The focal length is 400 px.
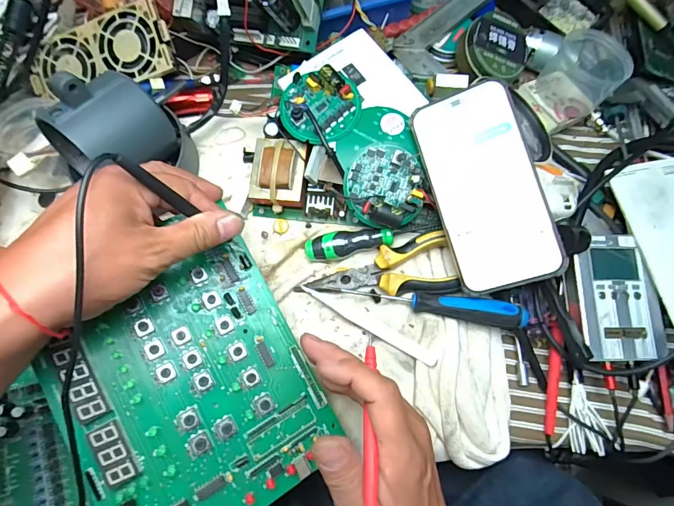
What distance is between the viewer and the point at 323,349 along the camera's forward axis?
0.931ft

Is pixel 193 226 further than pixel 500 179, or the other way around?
pixel 500 179

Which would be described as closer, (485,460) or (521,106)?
(485,460)

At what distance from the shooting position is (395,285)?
0.339 m

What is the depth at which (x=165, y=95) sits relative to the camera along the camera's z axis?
1.209 ft

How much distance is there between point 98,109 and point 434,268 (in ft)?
0.993

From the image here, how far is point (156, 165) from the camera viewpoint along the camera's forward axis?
0.941ft

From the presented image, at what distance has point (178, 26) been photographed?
1.351 ft

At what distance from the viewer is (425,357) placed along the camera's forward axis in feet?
1.087

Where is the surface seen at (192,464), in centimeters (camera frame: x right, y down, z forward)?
(-9.8, 14.4, 27.4)

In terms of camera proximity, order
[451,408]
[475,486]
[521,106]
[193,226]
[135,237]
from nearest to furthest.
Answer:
[135,237] → [193,226] → [451,408] → [475,486] → [521,106]

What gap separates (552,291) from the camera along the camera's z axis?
0.329 metres

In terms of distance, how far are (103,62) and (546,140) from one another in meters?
0.421

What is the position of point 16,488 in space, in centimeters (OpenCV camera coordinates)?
(-23.6, 17.3, 29.7)

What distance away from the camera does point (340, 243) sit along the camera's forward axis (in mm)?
354

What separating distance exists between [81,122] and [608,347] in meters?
0.441

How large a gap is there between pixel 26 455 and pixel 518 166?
433mm

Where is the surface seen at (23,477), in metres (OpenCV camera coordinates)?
(-0.234, 0.167, 0.300)

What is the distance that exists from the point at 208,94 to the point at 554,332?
0.393 metres

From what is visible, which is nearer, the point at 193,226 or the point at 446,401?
the point at 193,226

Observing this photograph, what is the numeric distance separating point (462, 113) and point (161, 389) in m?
0.308

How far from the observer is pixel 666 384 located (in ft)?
1.080

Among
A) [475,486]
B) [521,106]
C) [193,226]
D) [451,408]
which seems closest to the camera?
[193,226]
